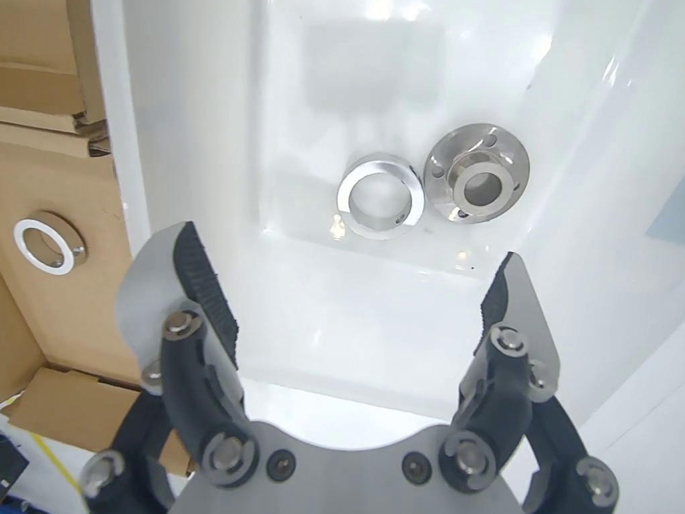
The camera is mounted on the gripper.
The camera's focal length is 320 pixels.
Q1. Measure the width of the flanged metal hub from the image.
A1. 53 mm

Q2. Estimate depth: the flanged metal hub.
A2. 156 mm

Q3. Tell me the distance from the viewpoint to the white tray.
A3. 156 mm

